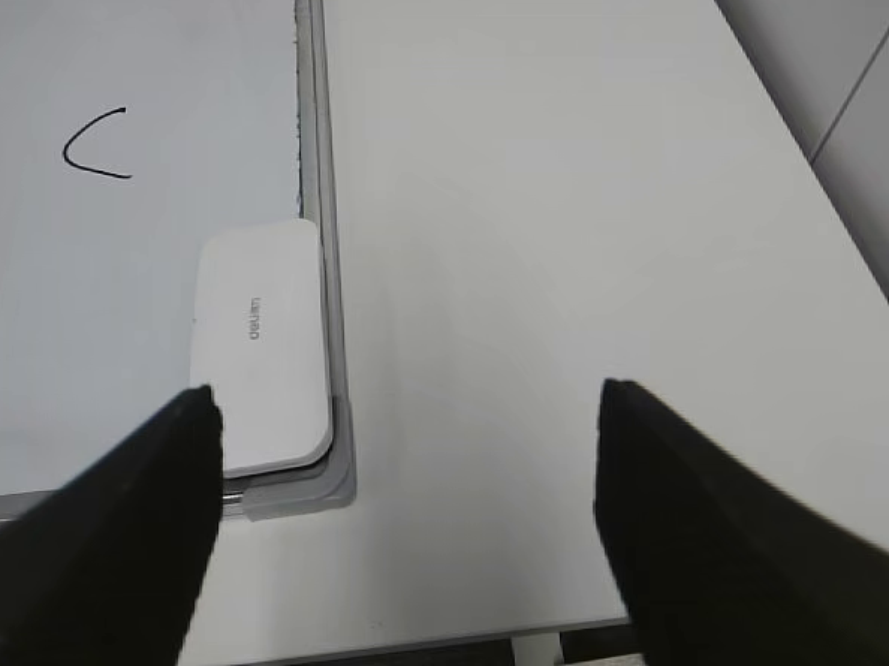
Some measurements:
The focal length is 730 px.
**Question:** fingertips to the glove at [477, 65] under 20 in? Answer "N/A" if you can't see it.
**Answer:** N/A

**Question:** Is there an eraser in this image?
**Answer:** yes

